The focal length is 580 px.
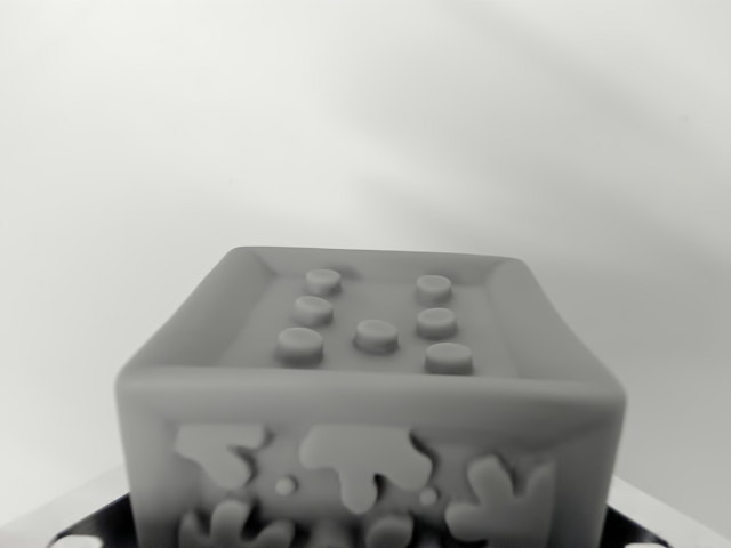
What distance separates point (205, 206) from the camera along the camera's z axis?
0.224 m

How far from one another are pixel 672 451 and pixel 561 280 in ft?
0.312

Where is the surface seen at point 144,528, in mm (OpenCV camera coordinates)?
(-30, 33, 76)

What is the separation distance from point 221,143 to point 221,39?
0.036 m

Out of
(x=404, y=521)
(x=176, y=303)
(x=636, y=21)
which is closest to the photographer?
(x=404, y=521)

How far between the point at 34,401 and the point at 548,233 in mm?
224

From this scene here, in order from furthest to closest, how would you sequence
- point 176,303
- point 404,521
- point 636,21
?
1. point 176,303
2. point 636,21
3. point 404,521

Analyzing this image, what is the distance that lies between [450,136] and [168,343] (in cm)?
16.4

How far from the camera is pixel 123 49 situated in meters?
0.208

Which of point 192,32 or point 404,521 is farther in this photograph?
point 192,32

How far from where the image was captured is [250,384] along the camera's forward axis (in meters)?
0.068

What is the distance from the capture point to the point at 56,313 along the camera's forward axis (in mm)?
236

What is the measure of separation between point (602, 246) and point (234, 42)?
15.8cm

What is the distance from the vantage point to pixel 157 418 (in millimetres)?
69

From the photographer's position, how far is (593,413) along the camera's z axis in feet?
0.226

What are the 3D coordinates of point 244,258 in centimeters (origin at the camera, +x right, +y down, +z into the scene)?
(-2.3, -0.3, 10.3)

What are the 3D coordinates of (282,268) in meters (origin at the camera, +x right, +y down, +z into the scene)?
(-0.016, -0.001, 0.103)

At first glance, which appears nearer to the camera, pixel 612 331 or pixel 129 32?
pixel 129 32

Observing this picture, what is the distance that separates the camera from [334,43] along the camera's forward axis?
0.208 m

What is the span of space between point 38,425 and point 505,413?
0.807 ft

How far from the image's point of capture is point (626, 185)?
0.729 ft

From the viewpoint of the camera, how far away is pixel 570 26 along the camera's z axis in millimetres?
206

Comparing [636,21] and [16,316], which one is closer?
[636,21]
